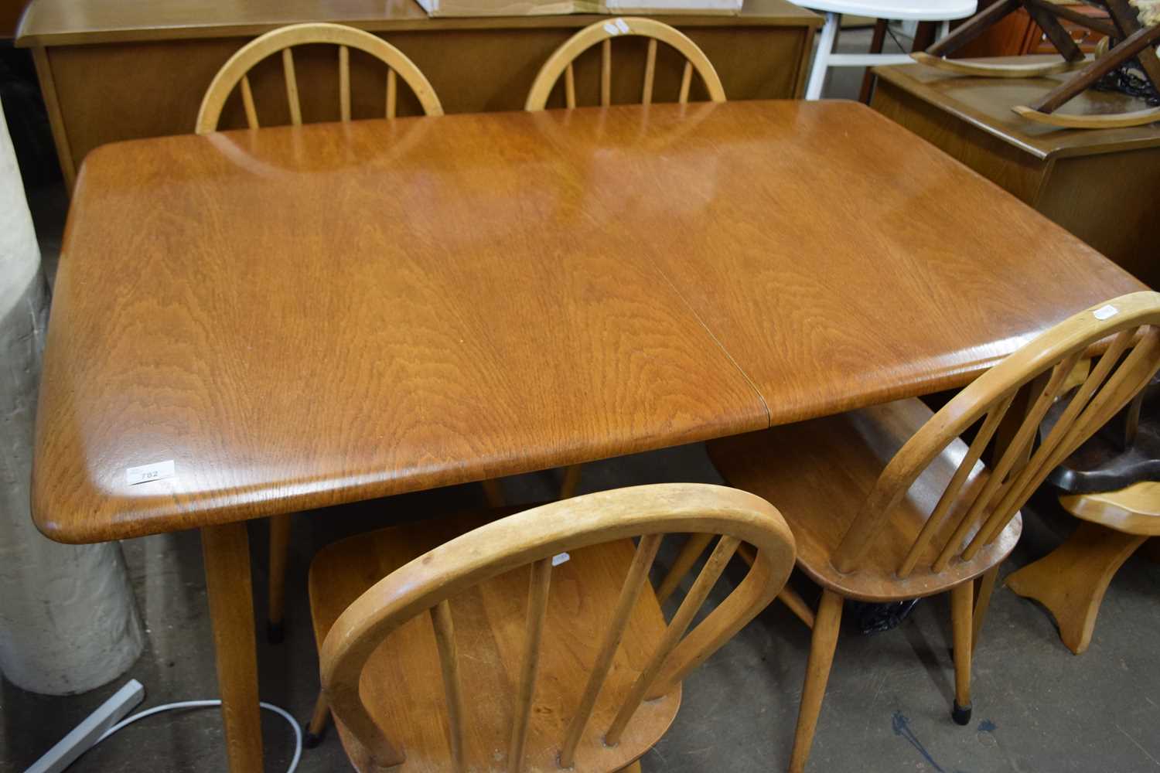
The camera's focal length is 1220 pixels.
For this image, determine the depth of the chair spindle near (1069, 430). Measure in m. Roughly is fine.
It's roughly 1.5 metres from the lens.
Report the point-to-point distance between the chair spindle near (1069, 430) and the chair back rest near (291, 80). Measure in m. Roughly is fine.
That's roughly 1.2 metres.
